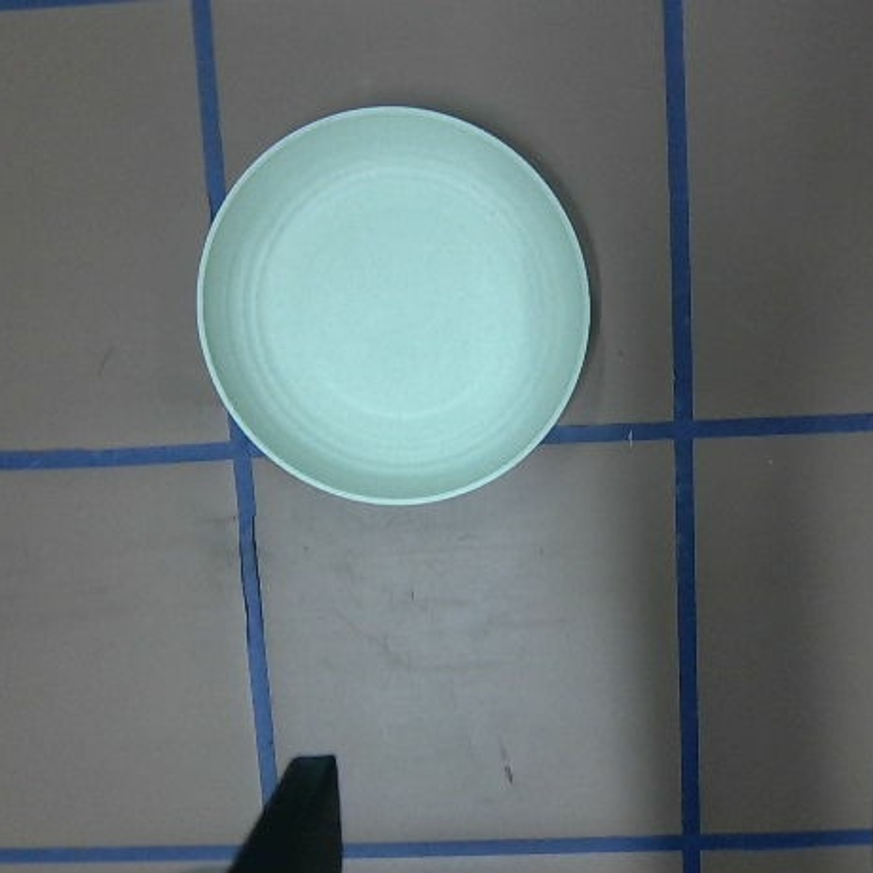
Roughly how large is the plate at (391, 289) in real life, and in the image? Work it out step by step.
Actual size ≈ 19.7 cm
Edges: (393, 109), (393, 501)
Size in the image = 501 - 109 = 392 px
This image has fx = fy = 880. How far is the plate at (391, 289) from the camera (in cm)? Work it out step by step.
Distance from the camera = focal length * actual size / size in the image = 880 * 19.7 / 392 = 44.2 cm
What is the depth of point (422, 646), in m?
0.494
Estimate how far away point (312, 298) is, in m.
0.463
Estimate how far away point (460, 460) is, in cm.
46.8
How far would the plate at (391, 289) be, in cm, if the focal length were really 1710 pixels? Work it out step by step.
Distance from the camera = focal length * actual size / size in the image = 1710 * 19.7 / 392 = 85.9 cm
